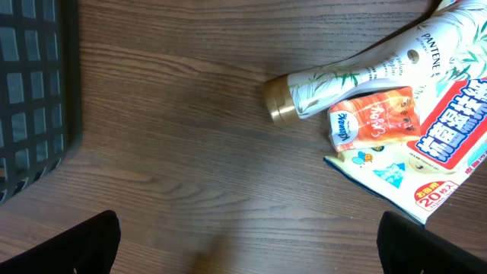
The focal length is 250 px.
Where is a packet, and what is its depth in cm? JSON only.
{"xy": [374, 120], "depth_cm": 23.3}
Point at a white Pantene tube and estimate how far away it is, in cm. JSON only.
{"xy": [435, 53], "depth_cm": 19.9}
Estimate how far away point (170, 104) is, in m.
0.302
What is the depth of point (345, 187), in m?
0.302
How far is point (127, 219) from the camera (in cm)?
36.6
